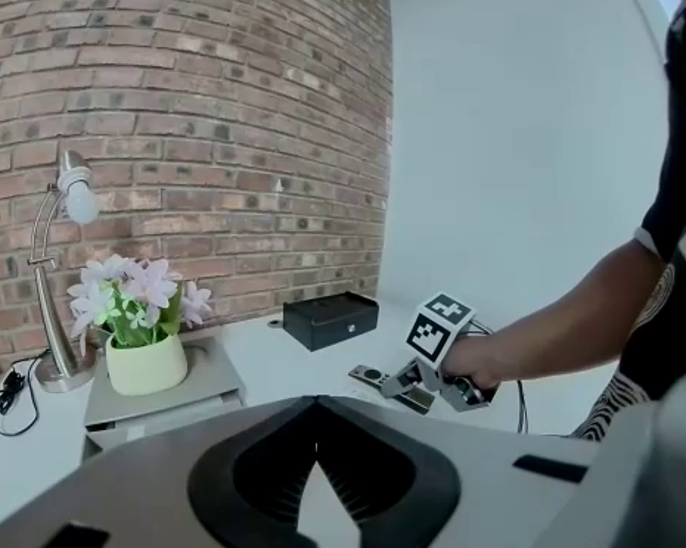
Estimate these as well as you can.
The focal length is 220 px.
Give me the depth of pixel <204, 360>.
The depth of pixel <204, 360> is 13.3 inches.
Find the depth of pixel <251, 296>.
The depth of pixel <251, 296> is 24.5 inches.
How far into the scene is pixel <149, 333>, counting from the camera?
Pixel <149, 333> sits 9.5 inches from the camera.
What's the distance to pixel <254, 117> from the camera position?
The camera sees pixel <254, 117> at a depth of 20.2 inches.
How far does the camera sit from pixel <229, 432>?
In camera coordinates, pixel <229, 432> has a depth of 2.4 inches.
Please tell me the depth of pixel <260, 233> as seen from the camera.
Pixel <260, 233> has a depth from the camera of 23.8 inches.
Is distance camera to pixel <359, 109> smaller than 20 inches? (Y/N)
N
